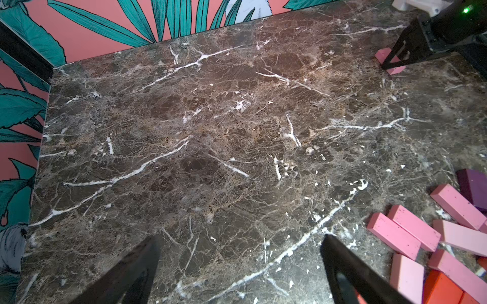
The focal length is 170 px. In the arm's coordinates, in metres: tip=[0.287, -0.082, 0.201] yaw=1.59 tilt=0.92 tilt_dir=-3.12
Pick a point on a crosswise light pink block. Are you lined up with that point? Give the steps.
Crosswise light pink block: at (442, 262)
Where the gripper would land if lowered straight down: (240, 238)
Offset right in the picture ≈ 0.276 m
Offset up in the picture ≈ -0.029 m
Picture right, in the arm's axes = (cos(yaw), sin(yaw)) = (cos(1.59), sin(1.59)) = (-0.019, 1.000)
Picture up, in the arm's axes = (-sin(yaw), cos(yaw)) = (-1.000, -0.019)
Move = offset right × picture right + offset up × picture up = 0.276 × (-0.019, 1.000) + (-0.029) × (-1.000, -0.019) = (0.024, 0.277) m
Goal = tip + move = (0.287, -0.082) + (0.024, 0.277) = (0.311, 0.195) m
Length of the move = √(0.024² + 0.277²) = 0.278 m
Lined up (within 0.02 m)? 0.278 ≥ 0.02, so no
